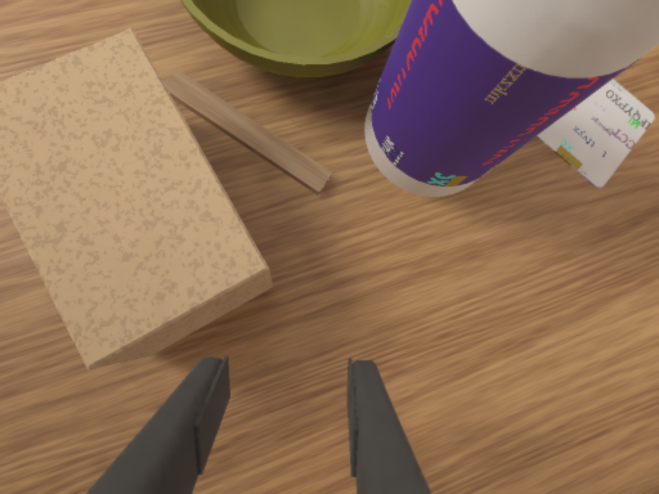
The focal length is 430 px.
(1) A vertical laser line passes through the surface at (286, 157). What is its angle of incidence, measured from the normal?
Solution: 0°.
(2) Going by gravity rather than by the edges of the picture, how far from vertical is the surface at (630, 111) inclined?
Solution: 90°.
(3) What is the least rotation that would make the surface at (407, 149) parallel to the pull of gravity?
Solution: 0°.
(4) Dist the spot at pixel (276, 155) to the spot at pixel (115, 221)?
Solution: 0.08 m.
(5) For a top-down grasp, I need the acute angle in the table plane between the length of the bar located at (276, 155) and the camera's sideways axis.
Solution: 33°.
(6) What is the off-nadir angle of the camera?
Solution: 12°.
